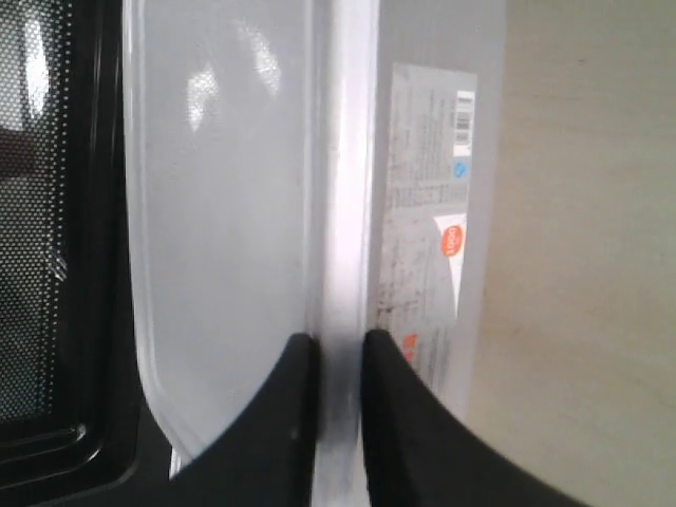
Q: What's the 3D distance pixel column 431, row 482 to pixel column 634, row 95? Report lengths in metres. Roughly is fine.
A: Just about 0.11 m.
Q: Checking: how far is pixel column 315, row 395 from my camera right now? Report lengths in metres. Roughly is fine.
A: I'd say 0.11 m.
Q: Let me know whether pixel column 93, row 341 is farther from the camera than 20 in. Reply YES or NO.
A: NO
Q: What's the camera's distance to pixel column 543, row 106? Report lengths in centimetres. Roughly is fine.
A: The depth is 15 cm.
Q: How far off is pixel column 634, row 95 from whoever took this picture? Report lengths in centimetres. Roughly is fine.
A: Close to 13 cm.
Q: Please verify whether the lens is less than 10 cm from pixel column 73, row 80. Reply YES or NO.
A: NO
